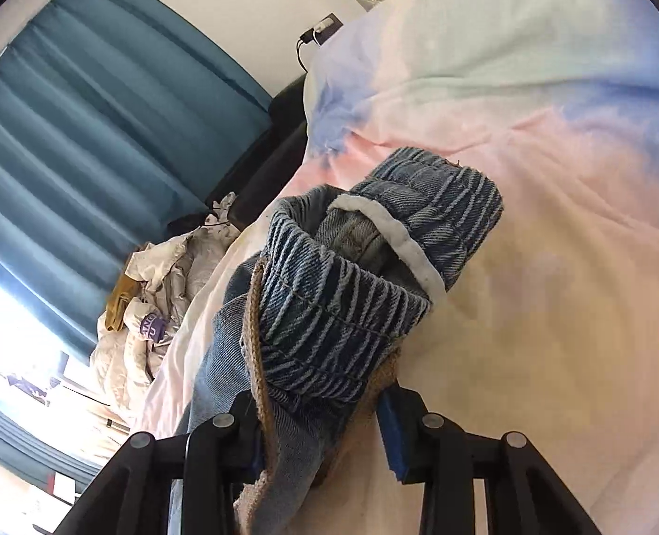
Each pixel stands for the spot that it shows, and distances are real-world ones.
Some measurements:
Query: What's the spatial distance between the spot at 101,230 and the spot at 406,432? Round it.
Result: 1.49 meters.
Query: Locate the jeans and estimate the distance from the camera (metres). If it isn't there, say null.
Result: 343,303, 0.08 meters
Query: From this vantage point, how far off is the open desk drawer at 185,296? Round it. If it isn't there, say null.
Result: null
Query: Please report the distance between the lens and the bed sheet at 531,279. Round it. If it isn't there, say null.
Result: 0.16 meters.
